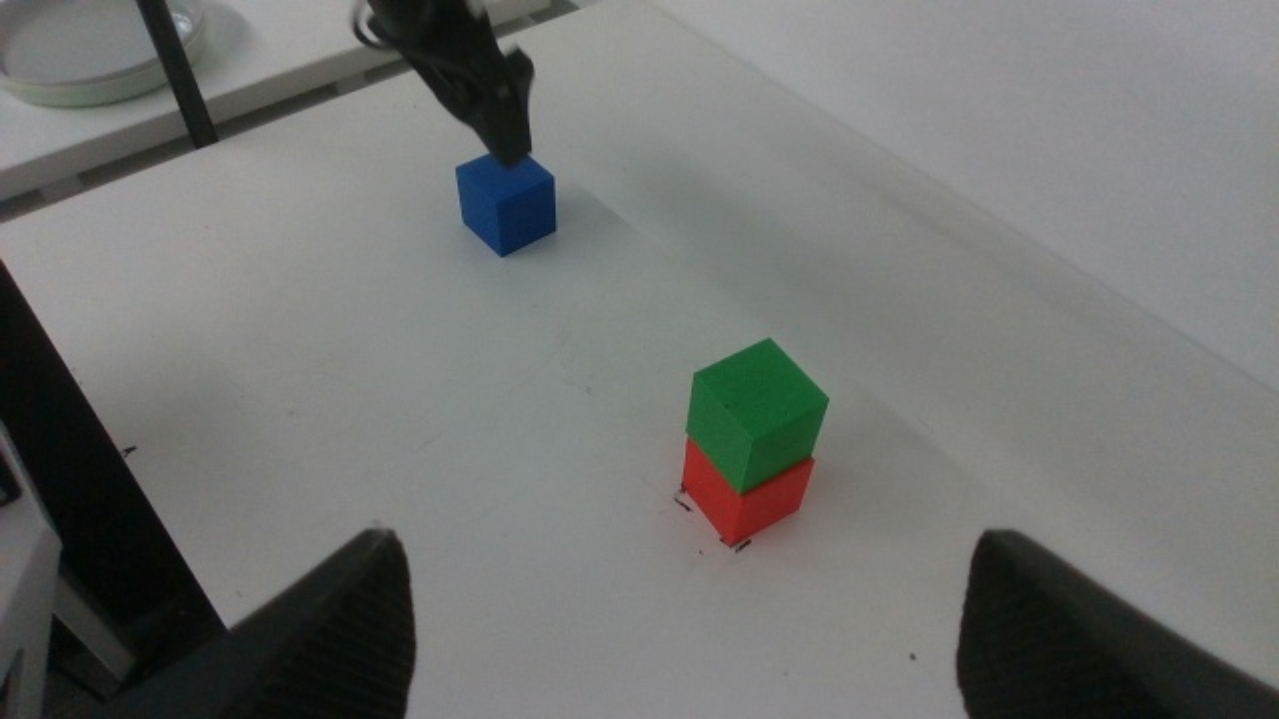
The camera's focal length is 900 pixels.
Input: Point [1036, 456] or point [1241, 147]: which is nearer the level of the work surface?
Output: point [1036, 456]
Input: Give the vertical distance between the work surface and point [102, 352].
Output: 0.000 m
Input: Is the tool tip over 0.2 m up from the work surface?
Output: yes
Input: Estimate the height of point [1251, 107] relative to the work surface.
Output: 0.171 m
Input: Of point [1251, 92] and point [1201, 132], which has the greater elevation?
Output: point [1251, 92]
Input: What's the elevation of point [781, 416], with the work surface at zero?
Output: 0.104 m
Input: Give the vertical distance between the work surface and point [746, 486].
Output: 0.059 m
